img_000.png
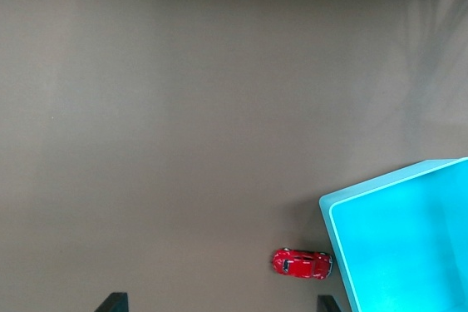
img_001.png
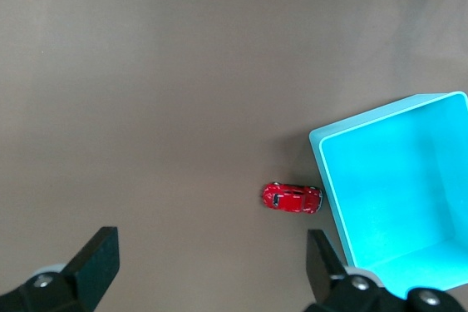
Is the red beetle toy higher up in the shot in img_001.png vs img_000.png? yes
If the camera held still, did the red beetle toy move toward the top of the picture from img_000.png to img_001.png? yes
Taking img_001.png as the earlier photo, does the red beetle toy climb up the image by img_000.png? no
